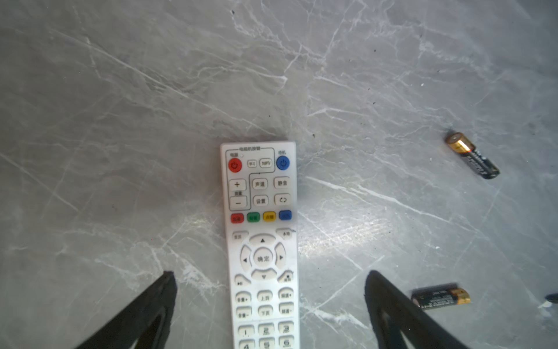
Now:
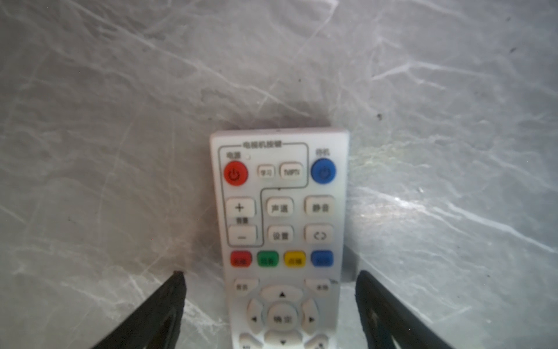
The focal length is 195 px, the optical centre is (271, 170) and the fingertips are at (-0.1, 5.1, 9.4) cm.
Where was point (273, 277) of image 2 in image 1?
[257, 228]
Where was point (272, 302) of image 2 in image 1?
[256, 246]
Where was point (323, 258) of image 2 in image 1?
[286, 214]
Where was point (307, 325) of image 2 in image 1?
[279, 262]
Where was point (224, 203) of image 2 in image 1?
[227, 183]
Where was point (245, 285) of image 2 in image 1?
[240, 235]
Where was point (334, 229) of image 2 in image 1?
[290, 196]
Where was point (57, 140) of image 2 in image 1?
[115, 150]
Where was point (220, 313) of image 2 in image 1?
[218, 276]
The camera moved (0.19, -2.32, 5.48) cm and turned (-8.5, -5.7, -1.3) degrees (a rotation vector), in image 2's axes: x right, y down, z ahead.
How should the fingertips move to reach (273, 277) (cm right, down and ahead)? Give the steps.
In image 1: (257, 228)
Lens distortion: small
Without the rotation = (257, 228) rotated by (8.5, 5.7, 1.3) degrees = (276, 197)
Disparity in y = 197 - 277 = -80 px
Pixels from centre = 197 - 170 = 27 px
Depth = (focal length · move down - pixels from centre · move ahead) / disparity = (195 · (-2.32) - 27 · 5.48) / (-80) = (-452.4 - 147.96) / (-80) = -600.36 / (-80) = 7.5 cm
Right of the camera ≈ 0.1 cm
Down from the camera ≈ 3.8 cm
Offset = (right, down, depth) - fingertips = (0.1, 3.8, 7.5) - (-0.1, 5.1, 9.4) = (0.2, -1.3, -1.9) cm
Is that point where the fingertips would close? no
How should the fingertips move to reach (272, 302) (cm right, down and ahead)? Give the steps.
In image 1: (256, 246)
Lens distortion: small
Without the rotation = (256, 246) rotated by (8.5, 5.7, 1.3) degrees = (274, 214)
Disparity in y = 214 - 302 = -88 px
Pixels from centre = 214 - 170 = 44 px
Depth = (focal length · move down - pixels from centre · move ahead) / disparity = (195 · (-2.32) - 44 · 5.48) / (-88) = (-452.4 - 241.12) / (-88) = -693.52 / (-88) = 7.9 cm
Right of the camera ≈ 0.0 cm
Down from the camera ≈ 5.0 cm
Offset = (right, down, depth) - fingertips = (0.0, 5.0, 7.9) - (-0.1, 5.1, 9.4) = (0.1, -0.1, -1.5) cm
Is that point where the fingertips would close? yes
